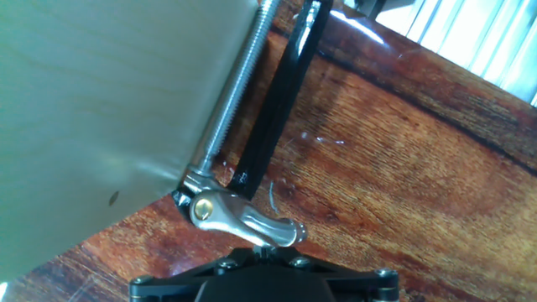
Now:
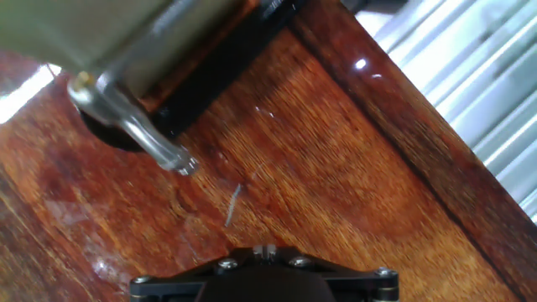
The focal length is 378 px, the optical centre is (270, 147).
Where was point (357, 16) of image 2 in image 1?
[377, 18]
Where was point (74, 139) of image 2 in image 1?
[167, 227]
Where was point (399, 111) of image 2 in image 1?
[451, 93]
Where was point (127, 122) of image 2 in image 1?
[242, 221]
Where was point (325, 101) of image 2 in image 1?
[377, 109]
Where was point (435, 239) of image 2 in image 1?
[526, 199]
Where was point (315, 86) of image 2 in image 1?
[363, 99]
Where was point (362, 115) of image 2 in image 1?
[417, 109]
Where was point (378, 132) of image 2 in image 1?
[438, 119]
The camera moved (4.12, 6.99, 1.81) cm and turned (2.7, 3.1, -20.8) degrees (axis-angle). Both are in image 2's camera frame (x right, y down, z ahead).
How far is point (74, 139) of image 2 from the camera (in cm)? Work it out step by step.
Match in image 1: (167, 227)
Lens distortion: small
With the camera's turn undone = (167, 227) rotated by (-2.7, -3.1, 20.8) degrees = (118, 200)
Shift in y = 200 - 139 = 61 px
Pixels from centre = 200 - 147 = 53 px
Depth = (focal length · move down - pixels from centre · move ahead) / shift = (378 · 6.99 - 53 · 1.81) / 61 = (2642.22 - 95.93) / 61 = 2546.29 / 61 = 41.7 cm
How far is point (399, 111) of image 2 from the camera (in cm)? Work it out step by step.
Match in image 1: (451, 93)
Lens distortion: small
With the camera's turn undone = (451, 93) rotated by (-2.7, -3.1, 20.8) degrees = (431, 174)
Shift in y = 174 - 111 = 63 px
Pixels from centre = 174 - 147 = 27 px
Depth = (focal length · move down - pixels from centre · move ahead) / shift = (378 · 6.99 - 27 · 1.81) / 63 = (2642.22 - 48.87) / 63 = 2593.35 / 63 = 41.2 cm
